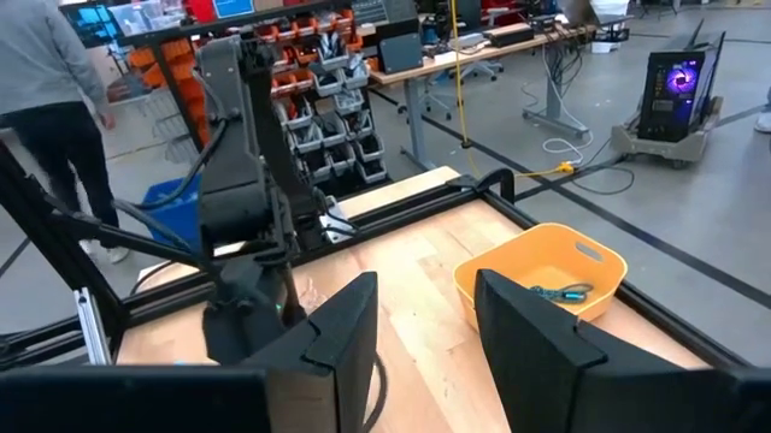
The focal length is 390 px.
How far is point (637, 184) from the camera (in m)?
2.329
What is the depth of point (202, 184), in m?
0.357
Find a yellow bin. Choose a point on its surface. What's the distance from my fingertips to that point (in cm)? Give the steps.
Where the fingertips would meet: pixel (424, 285), depth ≈ 10.9 cm
Yellow bin: pixel (552, 259), depth ≈ 61.1 cm
Ahead = object depth - fingertip depth = 61.1 - 10.9 = 50.2 cm
Right of the fingertips ≈ 25.0 cm
Down from the fingertips ≈ 4.5 cm
Distance = sqrt(ahead^2 + right^2 + down^2) = sqrt(50.2^2 + 25.0^2 + 4.5^2) = 56.3 cm
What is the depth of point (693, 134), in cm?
230.6
